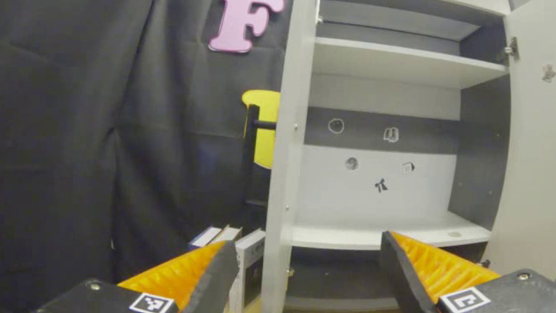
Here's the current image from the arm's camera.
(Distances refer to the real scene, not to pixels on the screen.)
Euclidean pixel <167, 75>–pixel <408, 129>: 62.0 cm
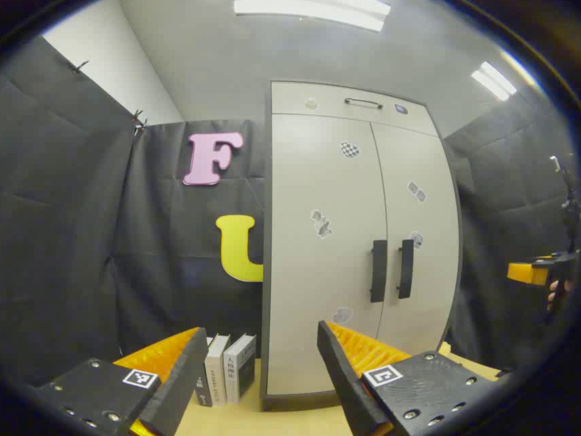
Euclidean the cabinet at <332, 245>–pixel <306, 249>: 5.9 cm
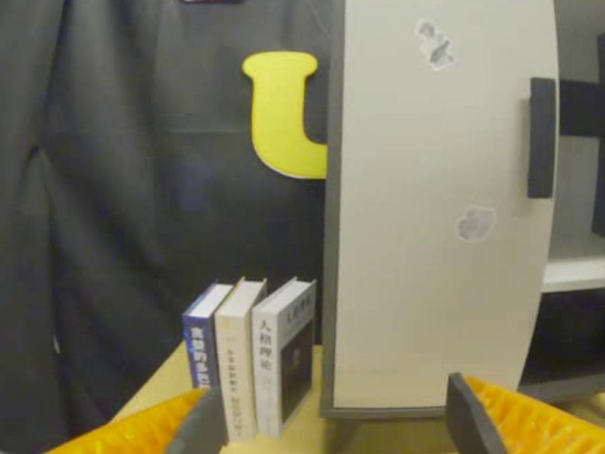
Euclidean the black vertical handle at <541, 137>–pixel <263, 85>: 69.3 cm
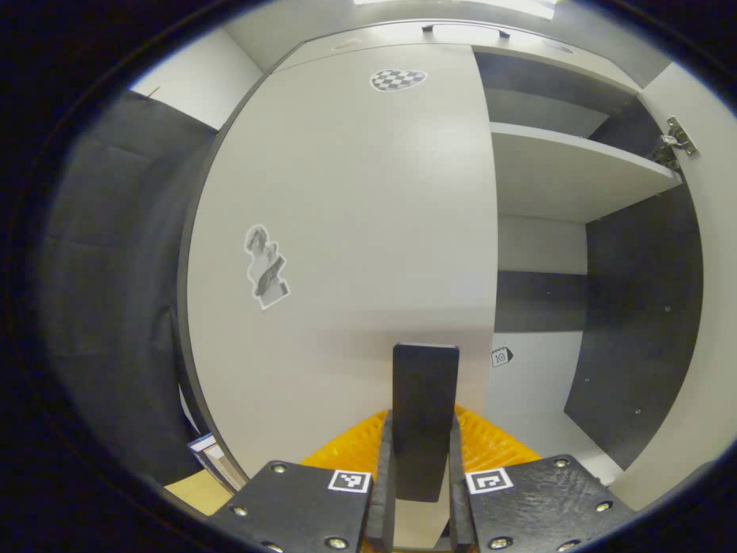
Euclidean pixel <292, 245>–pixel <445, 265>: 10.9 cm
